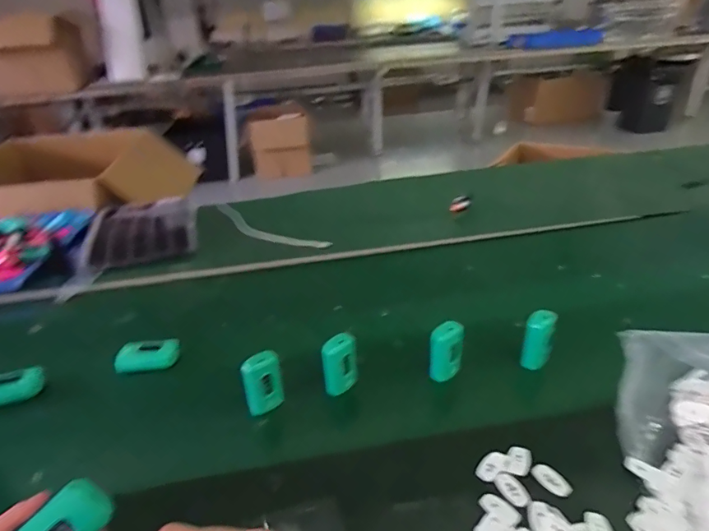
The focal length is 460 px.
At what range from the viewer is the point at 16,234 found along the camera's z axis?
0.862 m

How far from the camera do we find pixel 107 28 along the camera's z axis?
7.780 ft

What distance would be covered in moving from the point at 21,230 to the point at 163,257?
30.7cm

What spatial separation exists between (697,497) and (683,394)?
0.126m

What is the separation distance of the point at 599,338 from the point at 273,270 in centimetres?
48.0

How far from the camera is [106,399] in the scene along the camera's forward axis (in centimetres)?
52.5

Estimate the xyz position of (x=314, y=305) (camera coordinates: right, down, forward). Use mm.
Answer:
(-57, 57, 660)

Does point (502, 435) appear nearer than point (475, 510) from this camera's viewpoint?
No

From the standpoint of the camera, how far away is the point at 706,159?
1090 mm

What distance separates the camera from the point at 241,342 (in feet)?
1.897

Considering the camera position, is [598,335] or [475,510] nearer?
[475,510]

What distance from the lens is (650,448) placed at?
420mm

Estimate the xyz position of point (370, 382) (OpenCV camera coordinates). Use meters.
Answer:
(0.019, 0.140, 0.553)

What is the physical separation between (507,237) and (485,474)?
0.495m

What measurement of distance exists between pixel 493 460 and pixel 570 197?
700 mm

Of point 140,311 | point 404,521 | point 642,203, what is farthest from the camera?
point 642,203

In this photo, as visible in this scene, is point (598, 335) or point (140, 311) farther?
point (140, 311)

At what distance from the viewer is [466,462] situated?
428 mm

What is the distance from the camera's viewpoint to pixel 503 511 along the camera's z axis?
1.266ft

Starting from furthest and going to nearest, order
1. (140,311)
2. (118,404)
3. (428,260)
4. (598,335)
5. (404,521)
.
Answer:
(428,260) > (140,311) > (598,335) > (118,404) > (404,521)

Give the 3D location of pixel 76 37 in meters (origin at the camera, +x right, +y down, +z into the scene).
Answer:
(-1.175, -0.963, 1.951)

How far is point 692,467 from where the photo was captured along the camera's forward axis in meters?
0.399

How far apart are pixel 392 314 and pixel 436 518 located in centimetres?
31.6
